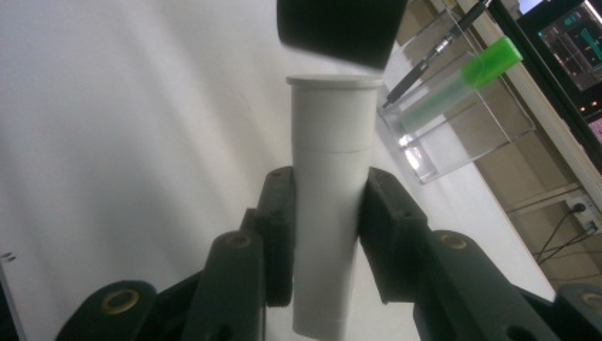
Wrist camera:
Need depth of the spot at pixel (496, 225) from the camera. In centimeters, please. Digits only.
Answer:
40.8
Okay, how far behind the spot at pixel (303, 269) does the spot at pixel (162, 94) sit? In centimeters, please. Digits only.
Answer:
6.3
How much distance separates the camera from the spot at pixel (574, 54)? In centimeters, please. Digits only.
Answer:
116.6
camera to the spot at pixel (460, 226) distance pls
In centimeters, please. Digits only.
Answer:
32.8
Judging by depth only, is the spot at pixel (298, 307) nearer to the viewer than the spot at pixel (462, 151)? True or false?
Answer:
true
